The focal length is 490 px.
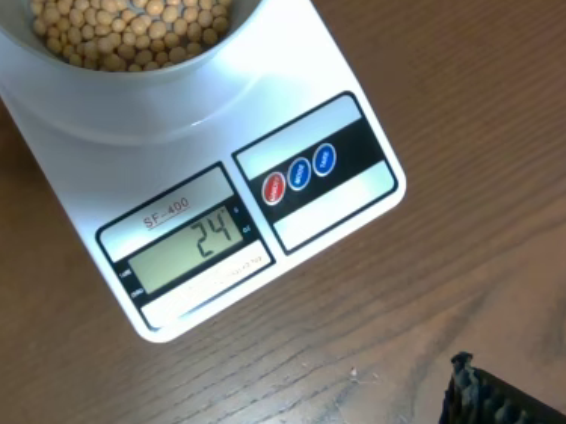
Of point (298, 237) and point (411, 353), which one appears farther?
point (411, 353)

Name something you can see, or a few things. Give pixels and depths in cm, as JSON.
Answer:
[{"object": "scale", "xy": [313, 130], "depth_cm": 24.1}]

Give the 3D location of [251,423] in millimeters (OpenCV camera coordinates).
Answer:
(-16, 105, 241)

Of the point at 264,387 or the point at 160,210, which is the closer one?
the point at 160,210

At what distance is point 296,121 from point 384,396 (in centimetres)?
14.6

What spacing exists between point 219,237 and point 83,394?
101 mm

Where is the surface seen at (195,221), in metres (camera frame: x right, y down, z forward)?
(-0.041, 0.004, 0.226)

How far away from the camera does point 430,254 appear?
10.64 inches

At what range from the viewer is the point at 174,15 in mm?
206

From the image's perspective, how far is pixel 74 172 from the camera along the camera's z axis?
213 mm

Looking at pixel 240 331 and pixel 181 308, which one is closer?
pixel 181 308

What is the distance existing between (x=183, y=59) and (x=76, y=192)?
76mm

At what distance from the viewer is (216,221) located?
0.23 meters

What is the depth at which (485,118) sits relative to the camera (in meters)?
0.28

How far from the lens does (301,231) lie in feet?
0.79

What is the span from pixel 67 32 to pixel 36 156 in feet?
0.18

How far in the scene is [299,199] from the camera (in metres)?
0.24

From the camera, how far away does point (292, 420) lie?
24.6cm
